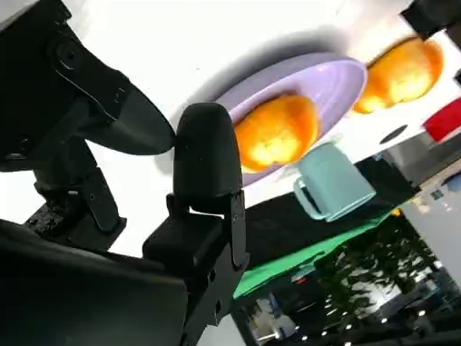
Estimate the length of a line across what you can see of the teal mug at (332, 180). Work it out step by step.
Real span ≈ 9.2 cm
Edge pixels: (302, 205), (353, 164)
Apparent span = √((353 − 302)² + (205 − 164)²) = 65 px
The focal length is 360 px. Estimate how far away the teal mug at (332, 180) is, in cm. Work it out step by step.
Distance = focal length × real span / apparent span = 360 × 9.2 / 65 = 51.0 cm
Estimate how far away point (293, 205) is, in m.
1.000
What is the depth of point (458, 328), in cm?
358.7
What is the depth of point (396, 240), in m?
3.763
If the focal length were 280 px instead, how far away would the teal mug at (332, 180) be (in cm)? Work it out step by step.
Distance = focal length × real span / apparent span = 280 × 9.2 / 65 = 39.6 cm
